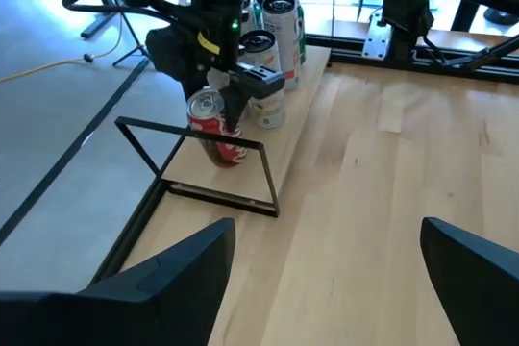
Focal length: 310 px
Question: How far does the camera sit from the white can near x=268, y=111?
A. 9.4 in
B. 44.2 in
C. 20.4 in
D. 95.9 in
Answer: C. 20.4 in

Question: In the direction the gripper is pointing, how far off is the red cola can near x=207, y=102?
A. 13.1 in
B. 27.8 in
C. 58.9 in
D. 6.2 in
Answer: A. 13.1 in

Question: Quick one: lateral offset from the jaws to the red cola can near x=207, y=102?
A. 5.2 in to the left
B. 5.2 in to the right
Answer: A. 5.2 in to the left

Question: I'm the arm. In my wrist camera, how far is the red cola can near x=207, y=102 above or below where I'm pointing?
Answer: 0.2 in up

